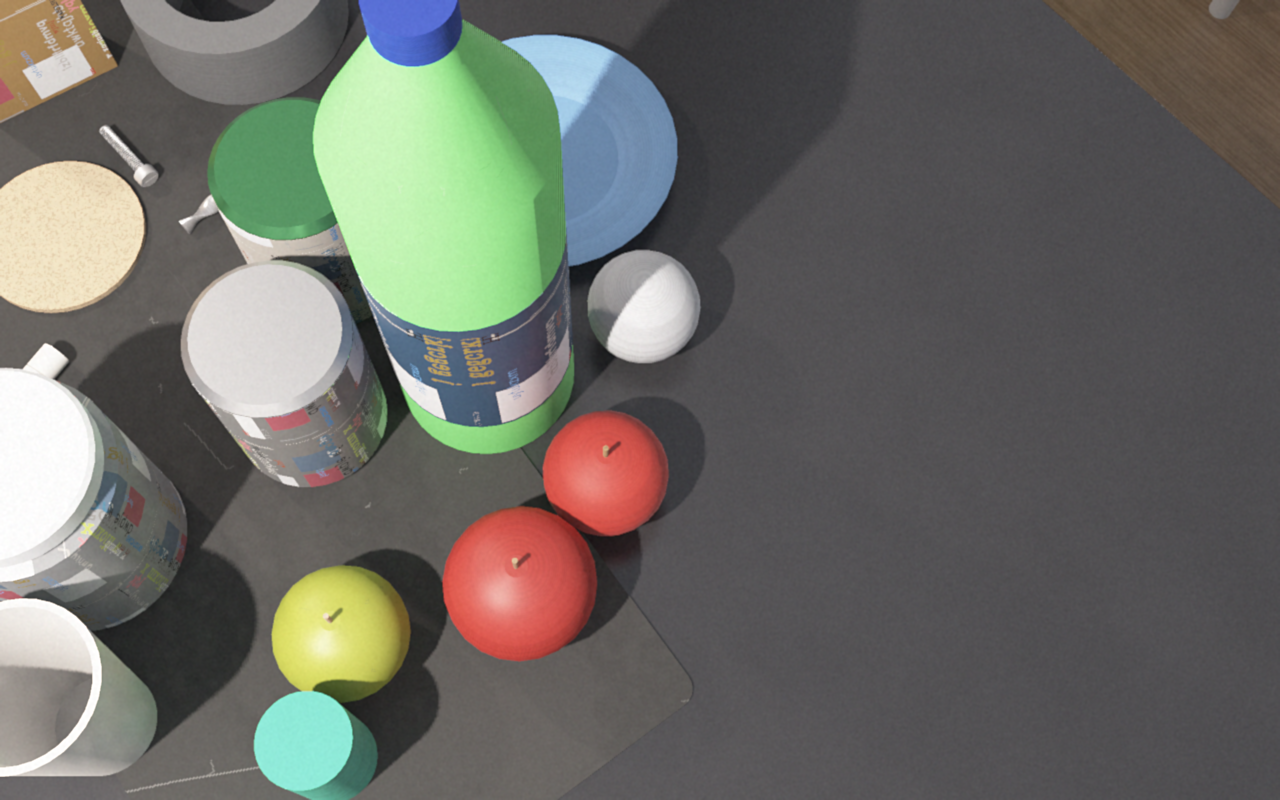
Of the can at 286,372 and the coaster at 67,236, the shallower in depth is the can.
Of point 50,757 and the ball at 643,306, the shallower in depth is point 50,757.
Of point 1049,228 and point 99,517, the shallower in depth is point 99,517.
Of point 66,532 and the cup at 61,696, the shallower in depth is point 66,532.
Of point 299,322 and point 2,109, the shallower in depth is point 299,322.
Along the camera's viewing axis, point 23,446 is 56 cm out.
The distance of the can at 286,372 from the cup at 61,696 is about 20 cm.
